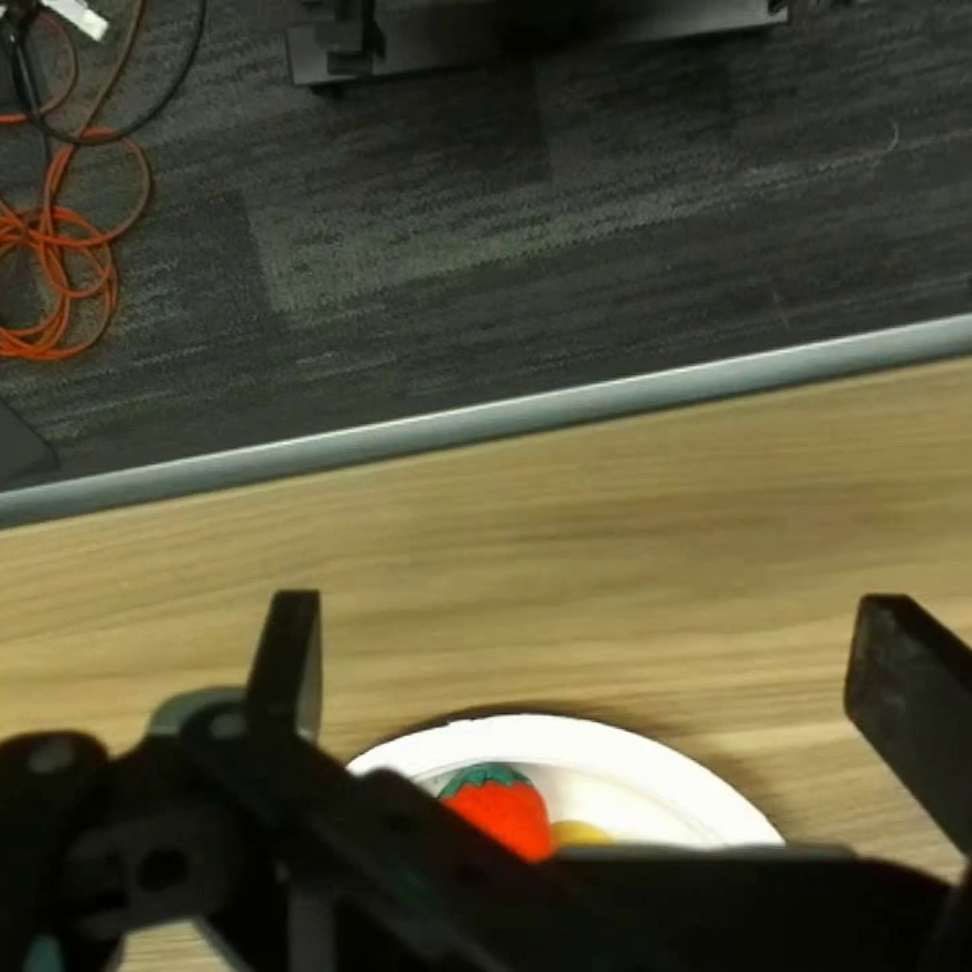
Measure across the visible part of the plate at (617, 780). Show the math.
True size: about 13.1 cm
Edge pixels: (416, 732), (771, 825)
Size in the image = sqrt((771 - 416)^2 + (825 - 732)^2) = 367 px
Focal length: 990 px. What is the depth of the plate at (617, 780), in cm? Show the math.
Distance from the camera = focal length * true size / size in the image = 990 * 13.1 / 367 = 35.3 cm
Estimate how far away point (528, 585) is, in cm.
35.7
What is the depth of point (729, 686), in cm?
36.1
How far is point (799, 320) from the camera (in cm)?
134.2
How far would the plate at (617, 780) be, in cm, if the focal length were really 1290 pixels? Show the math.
Distance from the camera = focal length * true size / size in the image = 1290 * 13.1 / 367 = 46.0 cm
